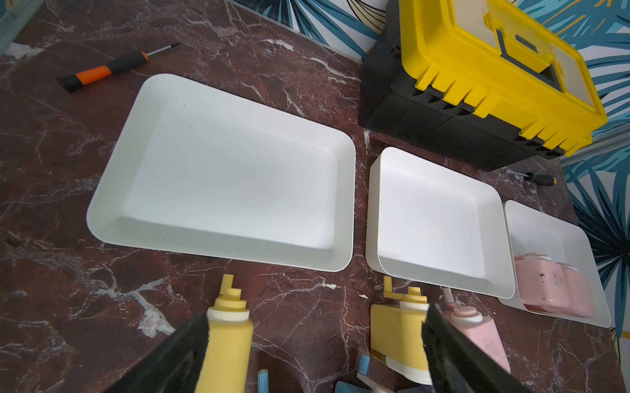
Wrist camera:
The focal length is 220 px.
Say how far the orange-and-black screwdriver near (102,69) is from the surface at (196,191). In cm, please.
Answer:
approx 17.4 cm
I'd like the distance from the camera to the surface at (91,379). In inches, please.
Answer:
It's roughly 7.7 in from the lens.
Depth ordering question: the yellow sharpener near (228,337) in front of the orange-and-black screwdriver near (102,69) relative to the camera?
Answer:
Yep
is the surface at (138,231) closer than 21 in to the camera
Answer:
Yep
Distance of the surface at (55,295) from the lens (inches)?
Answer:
8.0 in.
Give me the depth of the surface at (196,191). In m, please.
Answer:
Maybe 0.270 m.
